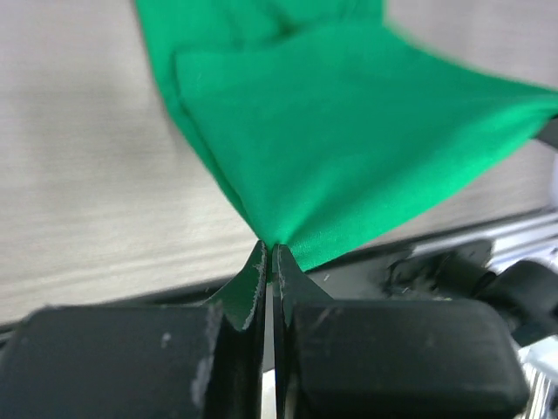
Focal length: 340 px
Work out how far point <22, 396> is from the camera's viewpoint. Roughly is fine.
about 3 cm
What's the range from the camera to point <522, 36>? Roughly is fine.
about 44 cm
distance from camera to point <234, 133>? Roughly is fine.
about 24 cm
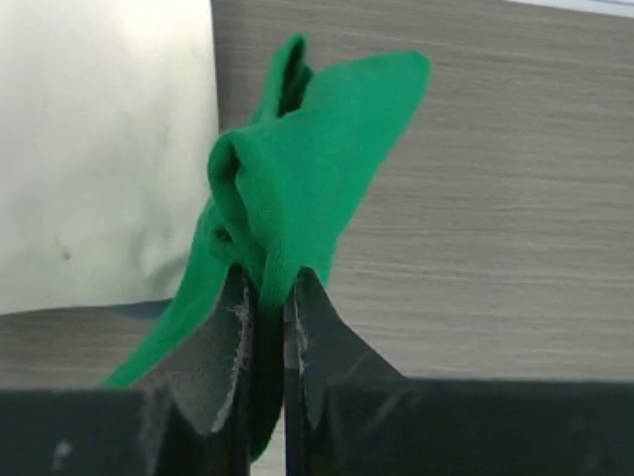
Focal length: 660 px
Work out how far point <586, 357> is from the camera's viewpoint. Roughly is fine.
about 48 cm
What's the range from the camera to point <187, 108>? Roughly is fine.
about 37 cm
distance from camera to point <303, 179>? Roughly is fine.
about 16 cm
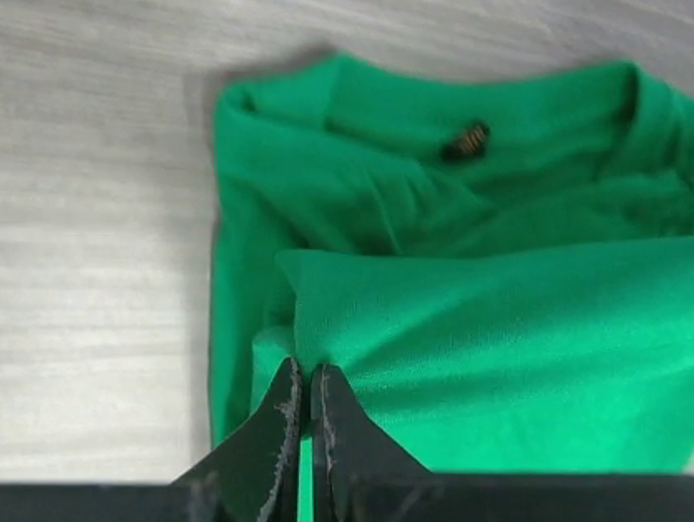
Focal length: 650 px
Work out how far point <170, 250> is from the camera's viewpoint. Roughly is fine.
about 23 cm
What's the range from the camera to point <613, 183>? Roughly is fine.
about 28 cm
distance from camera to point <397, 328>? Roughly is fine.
about 16 cm
